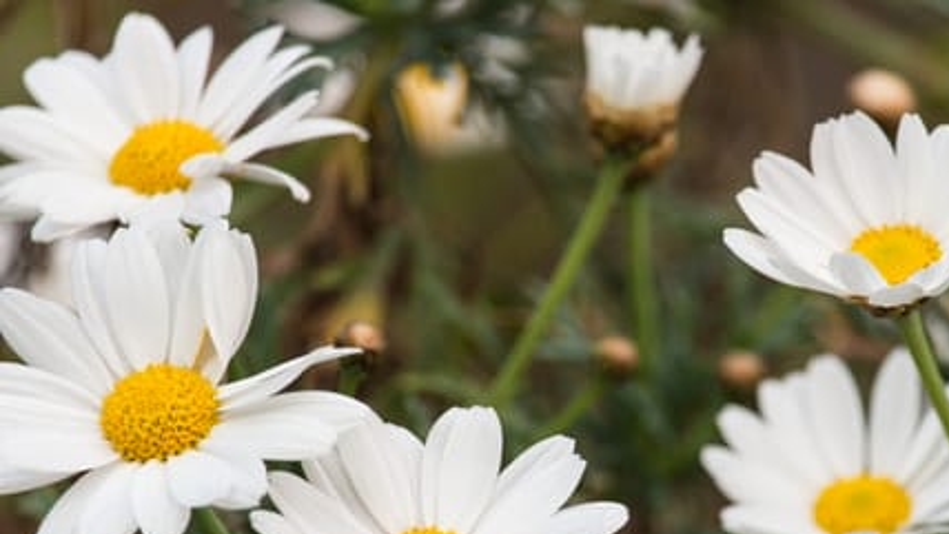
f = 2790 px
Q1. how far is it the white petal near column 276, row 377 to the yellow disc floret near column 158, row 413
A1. roughly 1.7 cm

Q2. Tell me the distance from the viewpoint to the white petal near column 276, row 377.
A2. roughly 30.3 cm

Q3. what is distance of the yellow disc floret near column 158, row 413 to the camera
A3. roughly 31.2 cm

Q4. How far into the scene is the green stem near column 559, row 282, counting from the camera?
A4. roughly 37.2 cm

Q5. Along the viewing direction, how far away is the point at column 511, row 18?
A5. roughly 43.6 cm

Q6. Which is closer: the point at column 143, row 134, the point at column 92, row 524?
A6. the point at column 92, row 524

